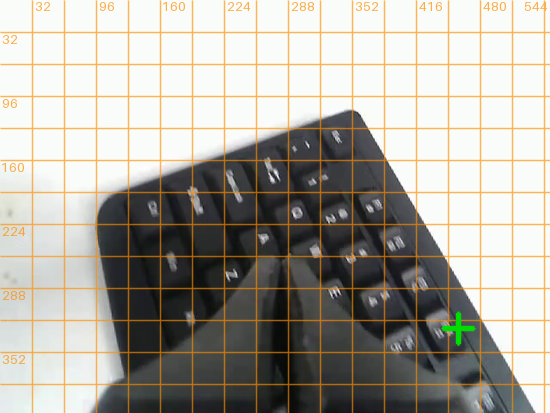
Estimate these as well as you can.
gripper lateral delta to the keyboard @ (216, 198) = left 2.7 centimetres
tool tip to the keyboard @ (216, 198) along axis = 8.0 centimetres
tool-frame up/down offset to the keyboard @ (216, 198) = up 0.2 centimetres
